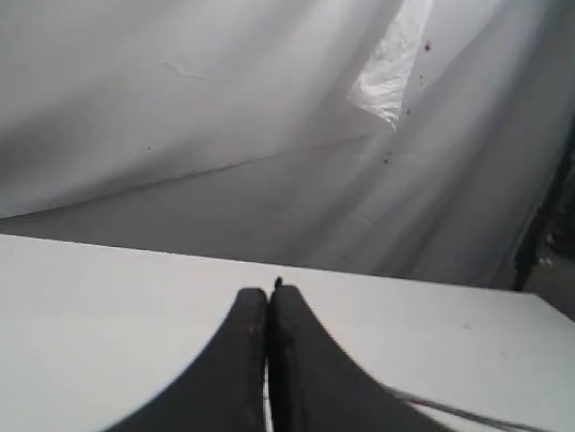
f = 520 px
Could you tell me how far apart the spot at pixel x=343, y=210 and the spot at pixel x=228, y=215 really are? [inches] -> 12.4 inches
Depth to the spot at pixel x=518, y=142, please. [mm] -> 1382 millimeters
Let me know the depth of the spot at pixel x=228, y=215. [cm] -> 112.0 centimeters
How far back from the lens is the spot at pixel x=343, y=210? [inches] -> 50.9 inches
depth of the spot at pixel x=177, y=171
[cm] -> 100.3 centimeters
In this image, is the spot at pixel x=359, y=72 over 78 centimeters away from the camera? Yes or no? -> yes
